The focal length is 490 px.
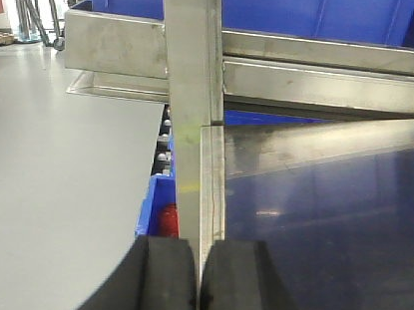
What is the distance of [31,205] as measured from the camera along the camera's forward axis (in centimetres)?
184.1

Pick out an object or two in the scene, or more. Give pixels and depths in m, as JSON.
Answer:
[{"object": "steel upright post", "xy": [191, 88], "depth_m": 0.574}]

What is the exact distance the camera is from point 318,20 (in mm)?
683

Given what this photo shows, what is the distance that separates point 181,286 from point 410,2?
0.689 metres

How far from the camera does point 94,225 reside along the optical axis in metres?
1.715

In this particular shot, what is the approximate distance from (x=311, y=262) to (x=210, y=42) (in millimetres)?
299

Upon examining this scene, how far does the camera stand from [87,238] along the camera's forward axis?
1640 mm

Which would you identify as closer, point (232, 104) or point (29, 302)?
point (232, 104)

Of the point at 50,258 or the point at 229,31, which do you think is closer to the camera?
the point at 229,31

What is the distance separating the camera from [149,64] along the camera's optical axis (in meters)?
0.608

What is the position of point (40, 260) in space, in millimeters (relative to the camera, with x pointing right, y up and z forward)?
(-523, -333, 1524)

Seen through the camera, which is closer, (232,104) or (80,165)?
(232,104)

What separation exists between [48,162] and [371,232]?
6.610 feet

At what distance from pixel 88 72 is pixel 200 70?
7.47 inches

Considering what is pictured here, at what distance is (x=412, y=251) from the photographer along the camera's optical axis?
0.361 metres

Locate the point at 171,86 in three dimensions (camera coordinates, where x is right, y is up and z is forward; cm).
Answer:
(-4.2, 8.0, 57.3)

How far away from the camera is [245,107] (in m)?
0.620

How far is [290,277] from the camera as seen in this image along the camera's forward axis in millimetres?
329
